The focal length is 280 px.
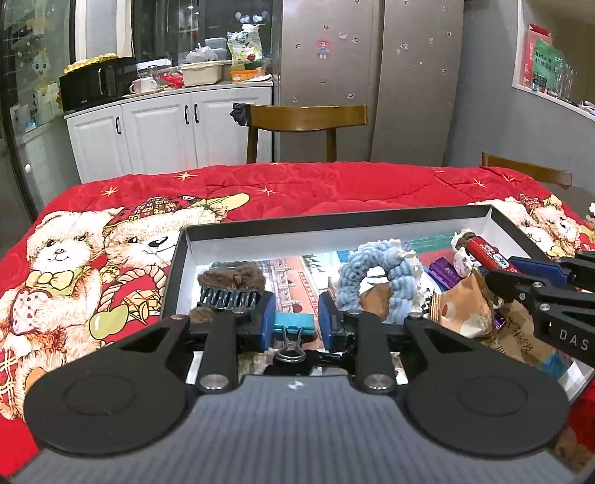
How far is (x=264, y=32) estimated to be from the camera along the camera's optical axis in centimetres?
139.5

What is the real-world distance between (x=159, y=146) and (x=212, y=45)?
732mm

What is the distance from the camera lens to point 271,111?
874 mm

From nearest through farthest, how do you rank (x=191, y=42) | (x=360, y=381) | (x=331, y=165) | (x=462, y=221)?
(x=360, y=381) → (x=462, y=221) → (x=331, y=165) → (x=191, y=42)

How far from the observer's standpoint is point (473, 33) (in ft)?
3.061

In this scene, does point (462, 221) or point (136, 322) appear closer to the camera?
point (136, 322)

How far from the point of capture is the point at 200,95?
1327 millimetres

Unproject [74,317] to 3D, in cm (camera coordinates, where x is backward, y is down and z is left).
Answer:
(-16.7, 6.8, 18.4)

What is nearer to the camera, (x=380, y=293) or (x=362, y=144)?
(x=380, y=293)

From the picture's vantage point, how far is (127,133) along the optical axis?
1352 mm

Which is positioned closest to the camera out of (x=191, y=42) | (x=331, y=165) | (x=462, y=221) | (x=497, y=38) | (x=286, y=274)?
(x=286, y=274)

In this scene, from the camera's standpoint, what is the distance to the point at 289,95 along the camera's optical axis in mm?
1102

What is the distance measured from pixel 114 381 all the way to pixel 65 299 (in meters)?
0.207

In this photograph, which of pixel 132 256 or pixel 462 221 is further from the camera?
pixel 462 221

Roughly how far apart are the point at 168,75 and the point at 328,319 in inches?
71.31

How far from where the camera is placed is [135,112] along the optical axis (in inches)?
50.89

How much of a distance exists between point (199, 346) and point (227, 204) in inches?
9.51

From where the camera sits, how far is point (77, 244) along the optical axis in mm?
240

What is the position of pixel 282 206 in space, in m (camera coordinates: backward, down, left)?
(-0.310, -0.031, 0.018)

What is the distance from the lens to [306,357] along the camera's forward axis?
0.135 meters

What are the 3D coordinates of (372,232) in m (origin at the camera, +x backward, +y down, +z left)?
(-0.240, -0.001, -0.066)

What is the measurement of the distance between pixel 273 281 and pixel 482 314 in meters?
0.151

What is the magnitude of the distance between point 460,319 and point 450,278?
55 mm
